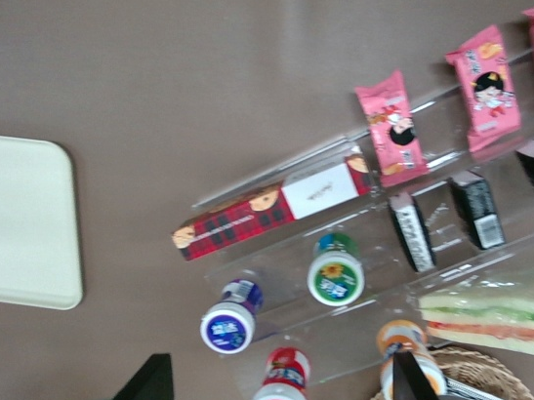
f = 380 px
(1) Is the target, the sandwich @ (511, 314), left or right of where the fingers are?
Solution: Right.
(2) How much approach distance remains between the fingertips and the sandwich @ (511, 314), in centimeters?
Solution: 16.0 centimeters.
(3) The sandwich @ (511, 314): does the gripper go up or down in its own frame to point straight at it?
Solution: Down.
